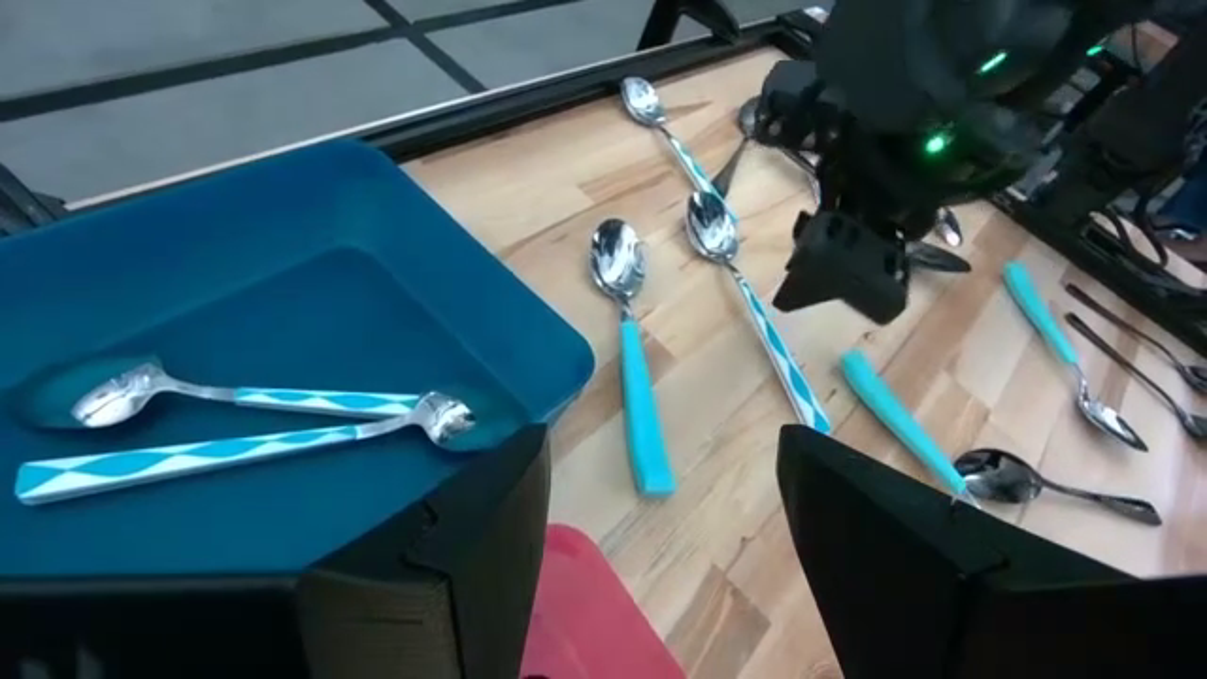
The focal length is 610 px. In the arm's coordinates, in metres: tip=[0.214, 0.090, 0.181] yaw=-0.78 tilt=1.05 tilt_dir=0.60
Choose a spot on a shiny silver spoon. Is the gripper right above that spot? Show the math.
Shiny silver spoon: pixel (68, 478)
Going straight down, the gripper lands at: (491, 664)
Gap right in the picture ~ -0.175 m
Gap up in the picture ~ 0.053 m
Picture right, in the arm's axes = (cos(yaw), sin(yaw)) = (cos(-0.78), sin(-0.78)) = (0.711, -0.703)
Picture up, in the arm's axes = (-sin(yaw), cos(yaw)) = (0.703, 0.711)
Move = gap right * picture right + gap up * picture up = -0.175 * (0.711, -0.703) + 0.053 * (0.703, 0.711) = (-0.087, 0.161) m
Target = tip + move = (0.214, 0.090) + (-0.087, 0.161) = (0.127, 0.251) m
Distance to move = sqrt((-0.087)**2 + 0.161**2) = 0.183 m
Lined up (within 0.02 m)? 0.183 >= 0.02, so no
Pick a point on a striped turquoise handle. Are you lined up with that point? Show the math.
Striped turquoise handle: pixel (806, 406)
Going straight down, the gripper lands at: (491, 664)
Gap right in the picture ~ 0.177 m
Gap up in the picture ~ 0.154 m
Picture right, in the arm's axes = (cos(yaw), sin(yaw)) = (cos(-0.78), sin(-0.78)) = (0.711, -0.703)
Picture up, in the arm's axes = (-sin(yaw), cos(yaw)) = (0.703, 0.711)
Move = gap right * picture right + gap up * picture up = 0.177 * (0.711, -0.703) + 0.154 * (0.703, 0.711) = (0.234, -0.015) m
Target = tip + move = (0.214, 0.090) + (0.234, -0.015) = (0.448, 0.075) m
Distance to move = sqrt(0.234**2 + (-0.015)**2) = 0.234 m
Lined up (within 0.02 m)? 0.234 >= 0.02, so no
